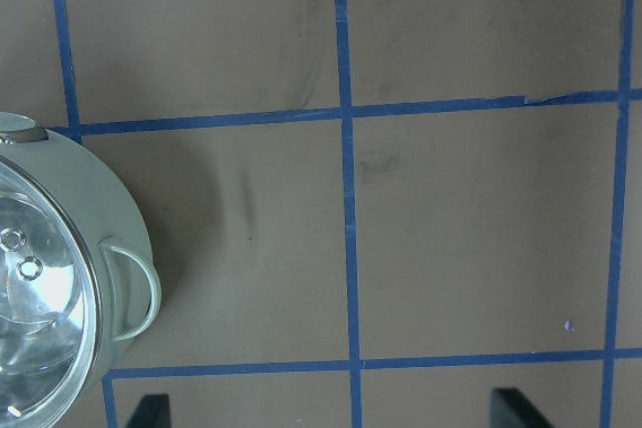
(1) Should you shift left or right to be lined up with the lid?
Solution: left
(2) Is the pot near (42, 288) within a radius of 21 centimeters around the gripper fingertips? Reply YES or NO.
Solution: NO
(3) the depth at the lid? I need it in cm. Leave out the unit.
Solution: 44.1
